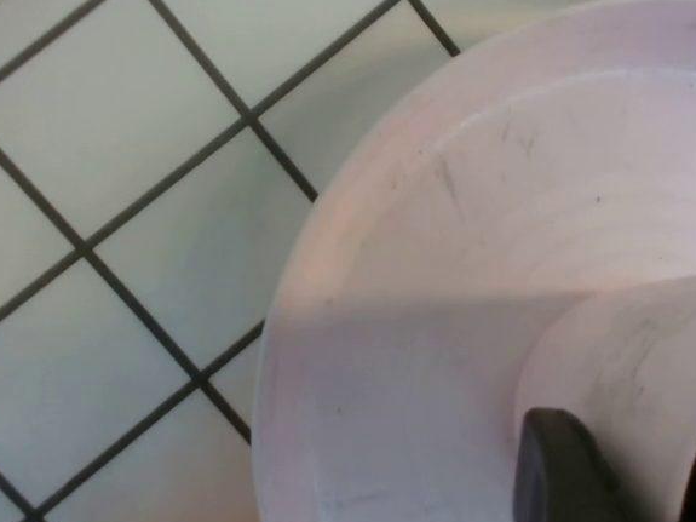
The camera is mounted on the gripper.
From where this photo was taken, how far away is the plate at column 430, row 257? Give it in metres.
0.205 metres
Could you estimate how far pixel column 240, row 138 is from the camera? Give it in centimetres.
20.6 centimetres
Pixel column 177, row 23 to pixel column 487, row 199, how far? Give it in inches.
3.9 inches
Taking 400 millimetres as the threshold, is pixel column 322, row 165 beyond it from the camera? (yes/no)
no
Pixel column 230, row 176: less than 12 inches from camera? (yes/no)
yes
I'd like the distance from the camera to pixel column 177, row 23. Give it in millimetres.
207 millimetres
